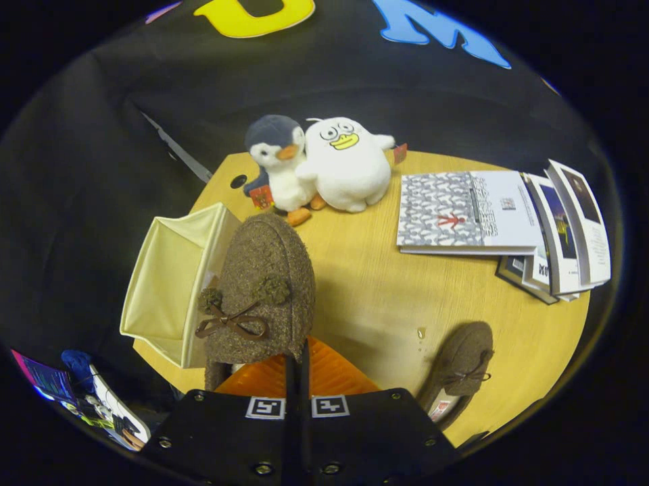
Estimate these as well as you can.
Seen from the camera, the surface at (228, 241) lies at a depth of 299 mm.
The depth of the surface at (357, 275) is 374 mm.
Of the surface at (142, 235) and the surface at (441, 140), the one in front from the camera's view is the surface at (441, 140).
